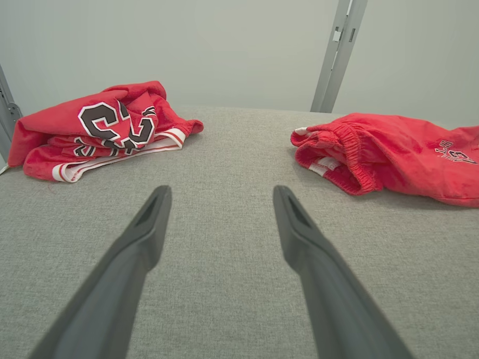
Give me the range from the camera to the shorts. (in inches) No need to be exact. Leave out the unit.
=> 10
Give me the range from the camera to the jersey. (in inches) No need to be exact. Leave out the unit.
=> 11
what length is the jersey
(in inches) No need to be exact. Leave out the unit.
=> 9
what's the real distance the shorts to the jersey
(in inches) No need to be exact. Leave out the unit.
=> 13
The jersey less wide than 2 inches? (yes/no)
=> No.
